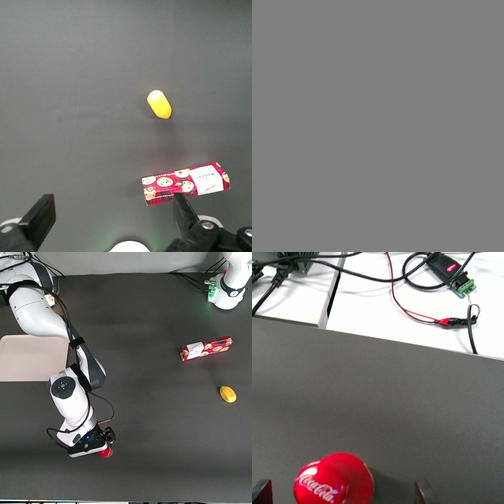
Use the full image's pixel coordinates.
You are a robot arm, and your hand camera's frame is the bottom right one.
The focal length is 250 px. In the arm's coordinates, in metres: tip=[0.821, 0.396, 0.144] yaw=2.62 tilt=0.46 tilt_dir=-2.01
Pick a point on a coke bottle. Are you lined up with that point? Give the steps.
Coke bottle: pixel (334, 486)
Spot straight below the gripper: (340, 485)
Error right in the image ~ 0.000 m
Error up in the image ~ -0.001 m
Image right, in the arm's axes = (cos(yaw), sin(yaw)) = (cos(2.62), sin(2.62)) = (-0.867, 0.498)
Image up, in the arm's axes = (-sin(yaw), cos(yaw)) = (-0.498, -0.867)
Move = error right * image right + error up * image up = 0.000 * (-0.867, 0.498) + (-0.001) * (-0.498, -0.867) = (0.000, 0.001) m
New position = tip + move = (0.821, 0.396) + (0.000, 0.001) = (0.821, 0.397) m
Length of the move = sqrt(0.000**2 + 0.001**2) = 0.001 m
Lined up (within 0.02 m)? 0.001 < 0.02, so yes
